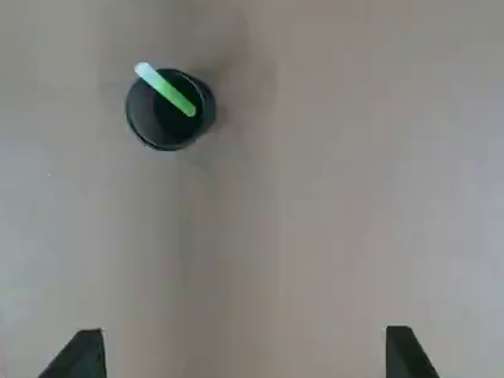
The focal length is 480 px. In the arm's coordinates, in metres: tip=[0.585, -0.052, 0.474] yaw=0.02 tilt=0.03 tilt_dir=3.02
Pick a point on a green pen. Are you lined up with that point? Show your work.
Green pen: at (144, 69)
Spot straight below the gripper: (279, 164)
Offset right in the image ≈ -0.133 m
Offset up in the image ≈ 0.113 m
Image right, in the arm's axes = (cos(yaw), sin(yaw)) = (cos(0.02), sin(0.02)) = (1.000, 0.020)
Image up, in the arm's axes = (-sin(yaw), cos(yaw)) = (-0.020, 1.000)
Move = offset right × image right + offset up × image up = -0.133 × (1.000, 0.020) + 0.113 × (-0.020, 1.000) = (-0.135, 0.110) m
Goal = tip + move = (0.585, -0.052) + (-0.135, 0.110) = (0.450, 0.058) m
Distance to move = √((-0.135)² + 0.110²) = 0.174 m
Lined up (within 0.02 m)? 0.174 ≥ 0.02, so no
